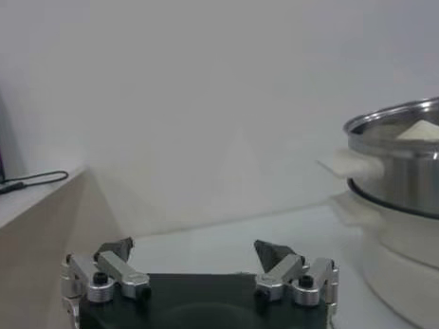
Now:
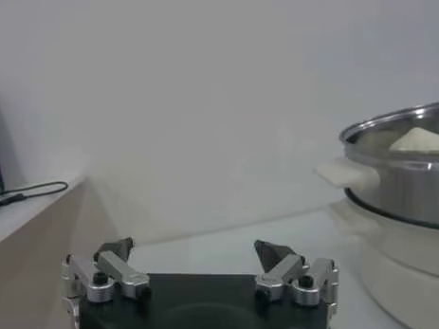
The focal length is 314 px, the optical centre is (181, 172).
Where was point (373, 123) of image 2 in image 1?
[378, 116]
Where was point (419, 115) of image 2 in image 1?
[425, 108]
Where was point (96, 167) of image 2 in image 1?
[97, 157]
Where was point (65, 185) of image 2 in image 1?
[66, 174]
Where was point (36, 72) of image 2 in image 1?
[38, 61]
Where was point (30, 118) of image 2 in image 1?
[32, 108]
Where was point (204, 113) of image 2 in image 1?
[206, 104]
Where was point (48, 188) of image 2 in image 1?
[49, 177]
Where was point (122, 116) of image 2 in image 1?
[124, 106]
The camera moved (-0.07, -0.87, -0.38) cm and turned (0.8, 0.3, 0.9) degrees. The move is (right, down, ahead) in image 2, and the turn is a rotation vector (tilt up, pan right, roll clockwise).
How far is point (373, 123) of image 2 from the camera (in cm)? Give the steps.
Match in image 1: (378, 116)
Lens distortion: small
Corrected for the turn = (378, 116) rotated by (-0.8, -0.3, -0.9) degrees = (374, 118)
Disparity in y = 118 − 123 = -5 px, too small to triangulate
Depth by eye ≈ 45.1 cm
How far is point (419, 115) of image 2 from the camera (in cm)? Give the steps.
Match in image 1: (425, 108)
Lens distortion: small
Corrected for the turn = (425, 108) rotated by (-0.8, -0.3, -0.9) degrees = (421, 109)
Disparity in y = 109 − 115 = -6 px, too small to triangulate
Depth by eye ≈ 45.4 cm
